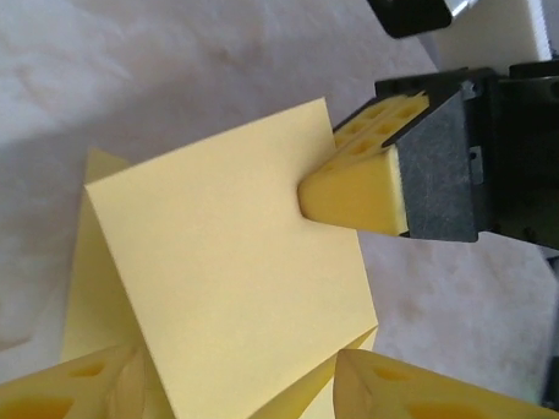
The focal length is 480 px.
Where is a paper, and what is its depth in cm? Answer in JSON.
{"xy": [241, 295], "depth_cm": 16.9}
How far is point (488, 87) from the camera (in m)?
0.181
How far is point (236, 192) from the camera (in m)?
0.169
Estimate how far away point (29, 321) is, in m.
0.166
